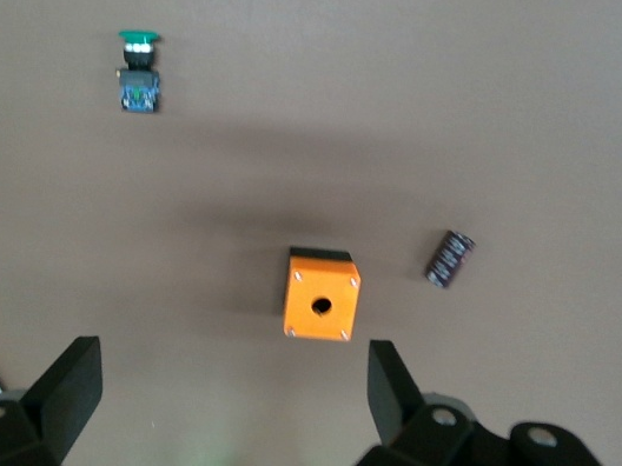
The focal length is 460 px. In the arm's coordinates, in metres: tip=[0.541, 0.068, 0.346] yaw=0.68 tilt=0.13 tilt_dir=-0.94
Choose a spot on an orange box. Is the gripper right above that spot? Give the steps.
Orange box: pixel (322, 278)
Spot straight below the gripper: (258, 161)
Gap right in the picture ≈ 0.067 m
Gap up in the picture ≈ -0.113 m
Picture right, in the arm's axes = (cos(yaw), sin(yaw)) = (cos(0.68), sin(0.68)) = (0.778, 0.629)
Picture up, in the arm's axes = (-sin(yaw), cos(yaw)) = (-0.629, 0.778)
Move = gap right · picture right + gap up · picture up = 0.067 · (0.778, 0.629) + (-0.113) · (-0.629, 0.778) = (0.123, -0.046) m
New position = tip + move = (0.541, 0.068) + (0.123, -0.046) = (0.664, 0.022) m
Distance to move = √(0.123² + (-0.046)²) = 0.131 m
Lined up (within 0.02 m)? 0.131 ≥ 0.02, so no
